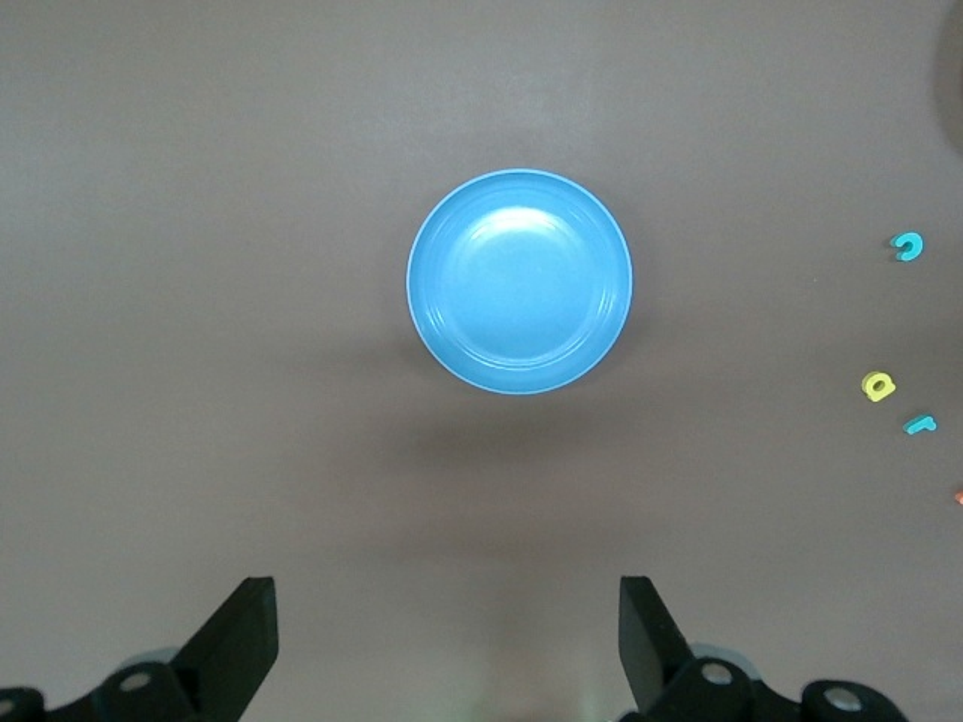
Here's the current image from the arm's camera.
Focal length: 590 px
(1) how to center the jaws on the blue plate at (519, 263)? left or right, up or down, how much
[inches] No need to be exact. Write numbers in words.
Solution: Right: two inches, up: five inches.
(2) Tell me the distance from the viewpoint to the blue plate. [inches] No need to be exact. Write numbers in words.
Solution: Twenty-one inches.
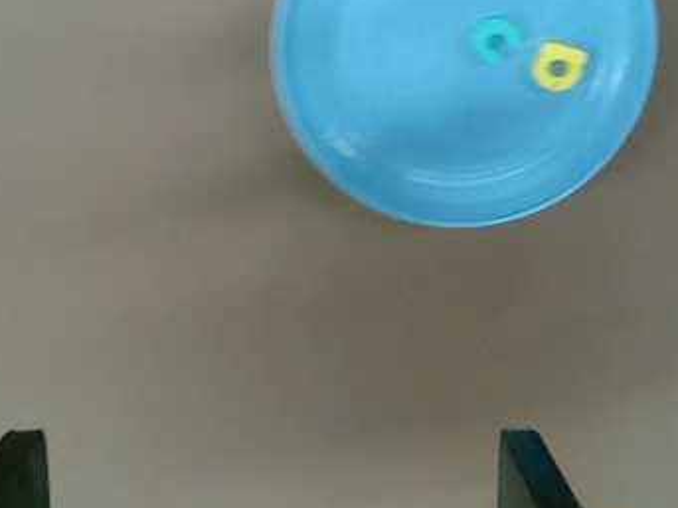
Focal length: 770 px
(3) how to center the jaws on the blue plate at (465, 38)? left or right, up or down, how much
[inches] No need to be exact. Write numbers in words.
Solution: Right: three inches, up: four inches.
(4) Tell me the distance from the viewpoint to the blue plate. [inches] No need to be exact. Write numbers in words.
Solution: Sixteen inches.
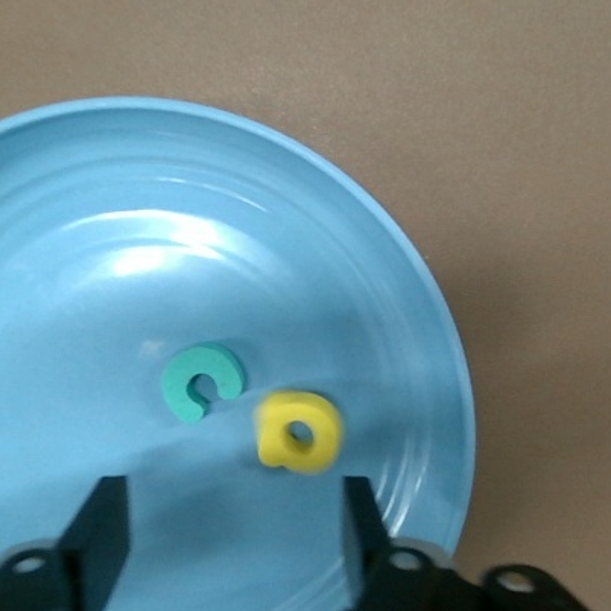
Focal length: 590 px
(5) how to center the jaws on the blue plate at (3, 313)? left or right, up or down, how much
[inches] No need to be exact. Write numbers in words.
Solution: Left: three inches, up: two inches.
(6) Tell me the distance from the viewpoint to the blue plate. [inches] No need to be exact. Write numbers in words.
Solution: Seven inches.
